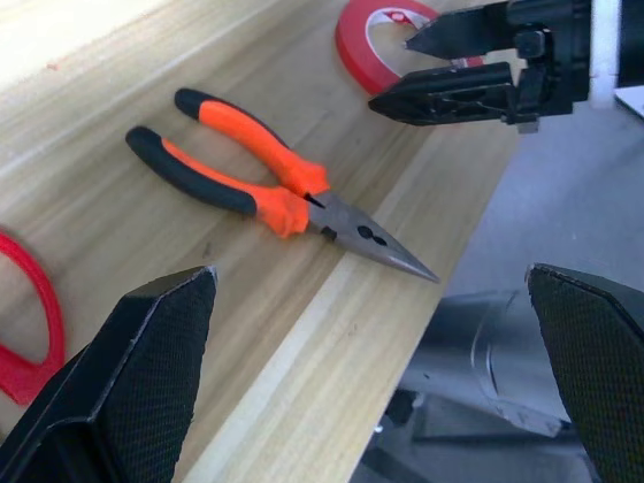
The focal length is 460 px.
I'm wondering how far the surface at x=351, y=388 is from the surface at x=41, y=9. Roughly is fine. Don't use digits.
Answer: two hundred sixty-two millimetres
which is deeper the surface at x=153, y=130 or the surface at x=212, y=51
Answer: the surface at x=212, y=51
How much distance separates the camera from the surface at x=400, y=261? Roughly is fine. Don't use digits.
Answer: two hundred twenty-six millimetres
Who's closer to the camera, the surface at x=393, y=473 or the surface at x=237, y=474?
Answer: the surface at x=237, y=474
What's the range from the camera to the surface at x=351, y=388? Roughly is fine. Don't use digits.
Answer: two hundred six millimetres
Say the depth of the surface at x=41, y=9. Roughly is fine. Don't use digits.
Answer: two hundred fifty millimetres
